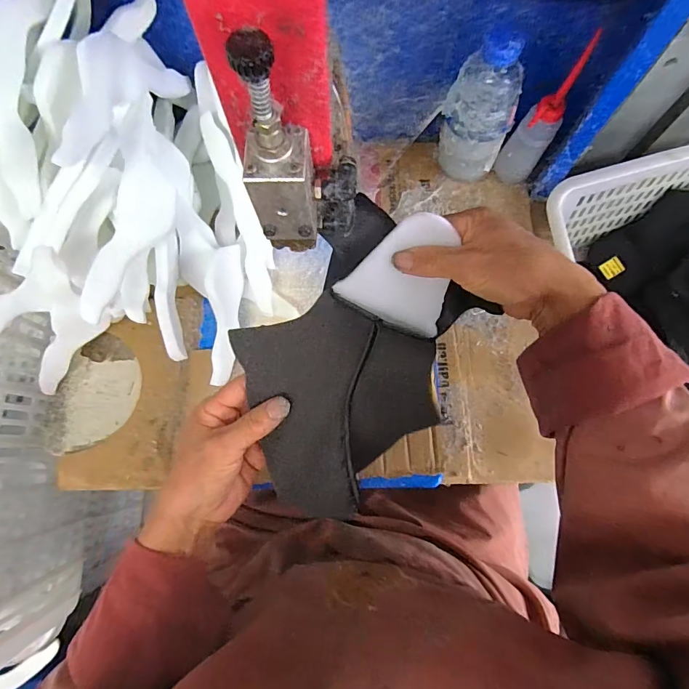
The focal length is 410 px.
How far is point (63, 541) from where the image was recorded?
2.071ft

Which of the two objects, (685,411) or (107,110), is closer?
(685,411)

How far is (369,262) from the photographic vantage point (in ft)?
1.093

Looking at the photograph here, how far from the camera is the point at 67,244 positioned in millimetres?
398

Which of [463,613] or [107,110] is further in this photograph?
[107,110]

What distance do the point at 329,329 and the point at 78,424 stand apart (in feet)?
1.226

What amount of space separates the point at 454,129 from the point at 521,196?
0.149 meters

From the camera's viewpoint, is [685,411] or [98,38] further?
[98,38]

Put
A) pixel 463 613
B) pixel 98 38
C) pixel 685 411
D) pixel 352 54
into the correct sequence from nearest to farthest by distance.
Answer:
pixel 685 411, pixel 463 613, pixel 98 38, pixel 352 54

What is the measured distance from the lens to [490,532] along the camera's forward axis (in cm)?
50.3

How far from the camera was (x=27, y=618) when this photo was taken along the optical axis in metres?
0.548

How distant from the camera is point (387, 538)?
0.453 m

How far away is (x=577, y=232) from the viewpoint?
66.4 centimetres

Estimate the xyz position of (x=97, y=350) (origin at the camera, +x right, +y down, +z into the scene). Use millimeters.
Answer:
(-317, 8, 521)

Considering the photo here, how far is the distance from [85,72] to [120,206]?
0.115 metres

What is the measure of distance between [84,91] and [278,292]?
27.5 centimetres

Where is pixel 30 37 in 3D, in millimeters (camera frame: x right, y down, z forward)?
(-279, -273, 361)

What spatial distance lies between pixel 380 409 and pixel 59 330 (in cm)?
37.1

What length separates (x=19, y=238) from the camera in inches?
15.64

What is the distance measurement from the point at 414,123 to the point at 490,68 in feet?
0.427

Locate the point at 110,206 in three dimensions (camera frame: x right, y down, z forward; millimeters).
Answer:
(-241, -142, 419)

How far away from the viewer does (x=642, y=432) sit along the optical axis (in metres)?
0.260

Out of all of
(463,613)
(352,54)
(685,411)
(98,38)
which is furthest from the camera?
(352,54)
